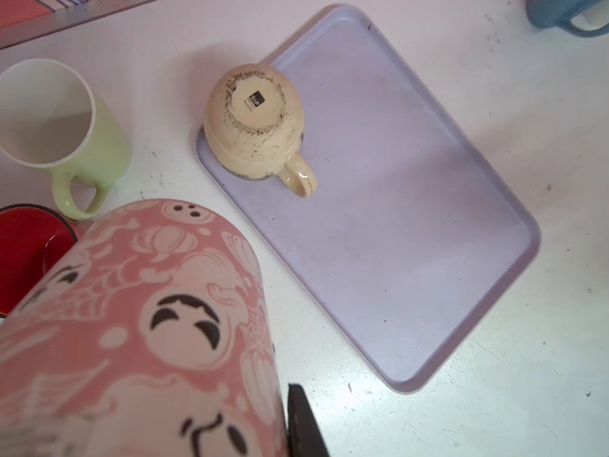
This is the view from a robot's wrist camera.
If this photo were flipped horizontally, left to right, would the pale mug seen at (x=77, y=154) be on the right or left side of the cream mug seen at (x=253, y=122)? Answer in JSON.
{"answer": "right"}
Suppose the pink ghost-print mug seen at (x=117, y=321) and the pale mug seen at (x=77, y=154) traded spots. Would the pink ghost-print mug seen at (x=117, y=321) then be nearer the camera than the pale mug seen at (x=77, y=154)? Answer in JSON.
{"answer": "no"}
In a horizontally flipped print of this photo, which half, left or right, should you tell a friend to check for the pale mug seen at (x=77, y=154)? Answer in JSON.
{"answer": "right"}
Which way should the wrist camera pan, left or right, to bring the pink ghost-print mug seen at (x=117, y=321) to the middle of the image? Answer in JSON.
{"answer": "left"}
